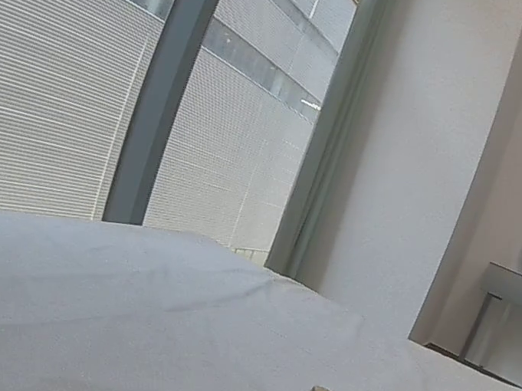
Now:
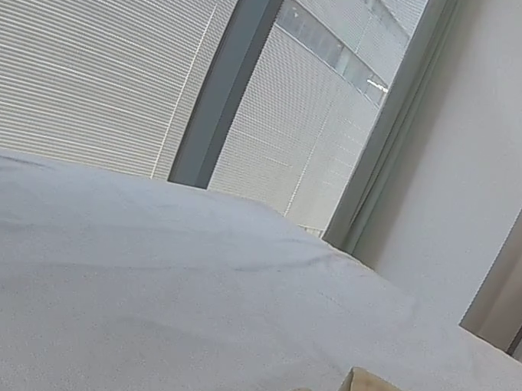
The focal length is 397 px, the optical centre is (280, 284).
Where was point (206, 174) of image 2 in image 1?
[141, 208]
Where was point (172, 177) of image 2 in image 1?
[105, 215]
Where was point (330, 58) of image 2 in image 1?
[265, 80]
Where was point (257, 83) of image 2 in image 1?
[187, 111]
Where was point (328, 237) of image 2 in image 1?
[271, 259]
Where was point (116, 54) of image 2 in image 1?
[40, 92]
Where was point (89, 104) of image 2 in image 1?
[15, 145]
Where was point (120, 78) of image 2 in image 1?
[46, 116]
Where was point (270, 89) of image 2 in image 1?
[200, 116]
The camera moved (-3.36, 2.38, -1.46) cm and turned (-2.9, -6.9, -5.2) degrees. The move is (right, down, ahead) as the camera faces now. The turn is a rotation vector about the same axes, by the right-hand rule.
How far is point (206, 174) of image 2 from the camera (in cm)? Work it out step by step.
Same point in image 1: (141, 208)
Lens distortion: too large to triangulate
Estimated depth ≈ 147.3 cm
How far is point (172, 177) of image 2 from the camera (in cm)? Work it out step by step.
Same point in image 1: (105, 215)
Lens distortion: too large to triangulate
Estimated depth ≈ 152.6 cm
